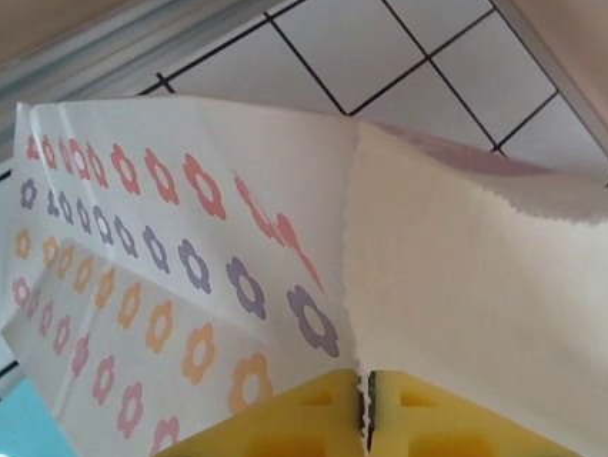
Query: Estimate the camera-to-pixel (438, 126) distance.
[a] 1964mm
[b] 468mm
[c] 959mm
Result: b
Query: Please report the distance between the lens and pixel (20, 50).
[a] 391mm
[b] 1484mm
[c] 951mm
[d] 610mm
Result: a
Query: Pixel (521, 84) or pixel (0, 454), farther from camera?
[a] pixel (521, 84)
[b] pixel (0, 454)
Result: a
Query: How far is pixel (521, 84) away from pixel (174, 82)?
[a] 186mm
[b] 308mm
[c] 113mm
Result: b
